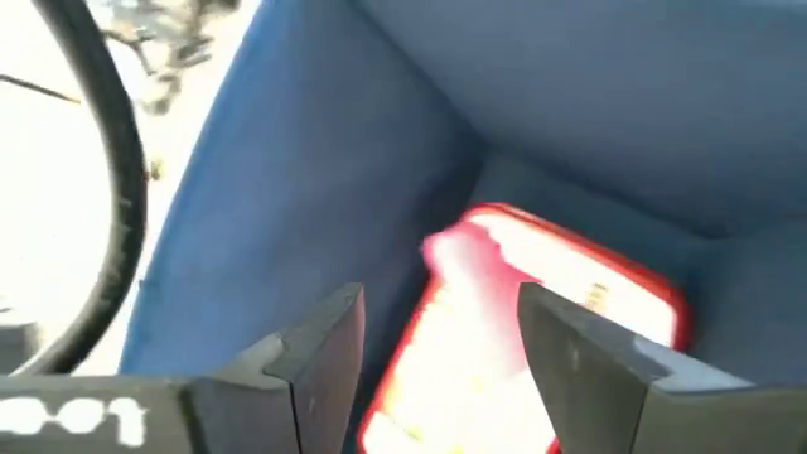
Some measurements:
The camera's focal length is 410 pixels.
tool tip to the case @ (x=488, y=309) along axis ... 156 millimetres
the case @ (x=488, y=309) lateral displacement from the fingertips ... 48 millimetres to the right
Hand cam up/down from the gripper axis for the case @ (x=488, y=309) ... down
